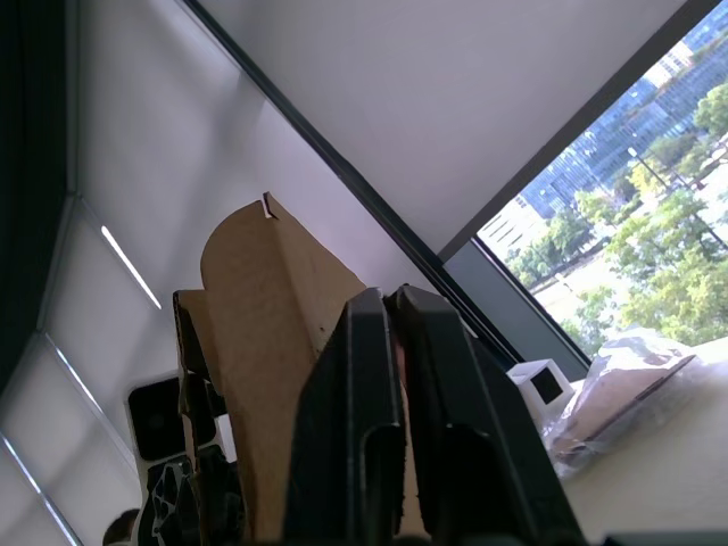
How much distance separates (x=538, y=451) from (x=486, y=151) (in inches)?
34.46

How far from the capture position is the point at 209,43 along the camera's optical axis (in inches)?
46.87

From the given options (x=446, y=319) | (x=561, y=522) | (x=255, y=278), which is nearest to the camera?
(x=561, y=522)

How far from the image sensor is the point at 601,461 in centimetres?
47.3

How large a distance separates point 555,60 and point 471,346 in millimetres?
816

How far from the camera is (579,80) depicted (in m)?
0.73

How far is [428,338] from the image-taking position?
0.07 metres

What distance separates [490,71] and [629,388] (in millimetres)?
594

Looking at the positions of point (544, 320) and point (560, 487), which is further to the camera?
point (544, 320)

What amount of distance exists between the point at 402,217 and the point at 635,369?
0.64m

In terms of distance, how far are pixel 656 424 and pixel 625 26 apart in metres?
0.58

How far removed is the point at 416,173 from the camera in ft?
3.23

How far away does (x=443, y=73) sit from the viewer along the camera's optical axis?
0.86m

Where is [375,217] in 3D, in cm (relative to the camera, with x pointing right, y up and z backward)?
(2.5, 11.4, -101.5)

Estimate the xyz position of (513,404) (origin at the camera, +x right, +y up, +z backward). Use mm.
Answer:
(22, -20, -65)

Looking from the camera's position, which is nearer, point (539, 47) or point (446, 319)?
point (446, 319)

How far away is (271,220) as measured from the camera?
13.0cm

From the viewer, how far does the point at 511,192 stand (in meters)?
0.87

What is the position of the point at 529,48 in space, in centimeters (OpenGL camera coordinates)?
(28.2, 37.6, -75.5)

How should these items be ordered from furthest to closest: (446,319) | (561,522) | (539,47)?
(539,47) > (446,319) > (561,522)

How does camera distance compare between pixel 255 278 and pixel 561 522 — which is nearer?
pixel 561 522

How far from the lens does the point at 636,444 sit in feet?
1.47

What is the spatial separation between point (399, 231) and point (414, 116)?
0.832ft
